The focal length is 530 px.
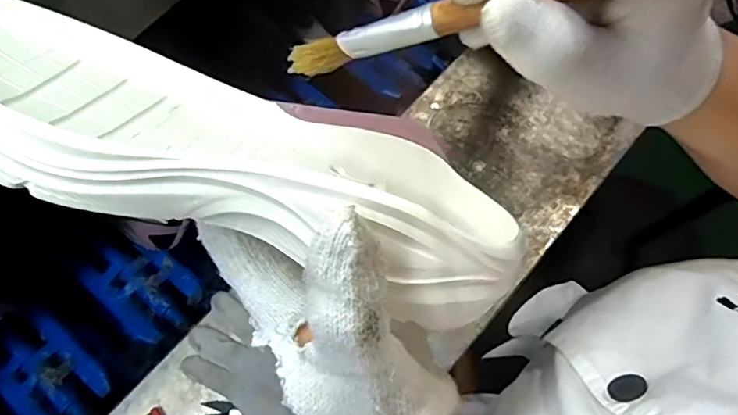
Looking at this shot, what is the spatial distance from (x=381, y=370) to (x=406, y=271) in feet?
0.12

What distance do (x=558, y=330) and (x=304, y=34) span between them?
1.578 feet

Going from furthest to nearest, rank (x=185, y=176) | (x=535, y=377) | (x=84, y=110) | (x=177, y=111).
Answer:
(x=535, y=377), (x=177, y=111), (x=84, y=110), (x=185, y=176)

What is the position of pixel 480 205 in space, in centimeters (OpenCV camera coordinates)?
(4.9, -0.1, 23.1)

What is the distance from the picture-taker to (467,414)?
423 millimetres

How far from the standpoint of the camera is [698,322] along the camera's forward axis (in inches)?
9.95

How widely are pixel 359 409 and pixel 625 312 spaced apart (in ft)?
0.56

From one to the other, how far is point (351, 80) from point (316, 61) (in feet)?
1.71

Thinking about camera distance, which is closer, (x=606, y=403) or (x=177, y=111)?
(x=177, y=111)

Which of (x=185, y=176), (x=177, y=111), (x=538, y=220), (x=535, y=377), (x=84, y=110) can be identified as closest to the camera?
(x=185, y=176)

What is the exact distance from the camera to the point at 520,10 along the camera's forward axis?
15.9cm

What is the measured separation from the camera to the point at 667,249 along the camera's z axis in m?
1.34

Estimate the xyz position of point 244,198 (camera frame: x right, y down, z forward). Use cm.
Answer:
(-4.2, -0.3, 17.8)

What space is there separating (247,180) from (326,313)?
5.0 cm

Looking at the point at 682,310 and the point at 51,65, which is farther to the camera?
the point at 682,310

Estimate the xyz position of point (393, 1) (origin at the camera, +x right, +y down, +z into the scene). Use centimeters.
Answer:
(3.4, -27.9, 74.0)

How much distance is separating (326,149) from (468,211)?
0.07m

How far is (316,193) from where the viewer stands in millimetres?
173

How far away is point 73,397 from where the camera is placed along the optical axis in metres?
0.57

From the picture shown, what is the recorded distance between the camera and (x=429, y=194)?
236mm

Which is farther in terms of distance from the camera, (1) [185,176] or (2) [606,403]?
(2) [606,403]

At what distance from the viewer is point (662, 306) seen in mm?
272

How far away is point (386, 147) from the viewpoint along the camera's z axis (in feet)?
0.78
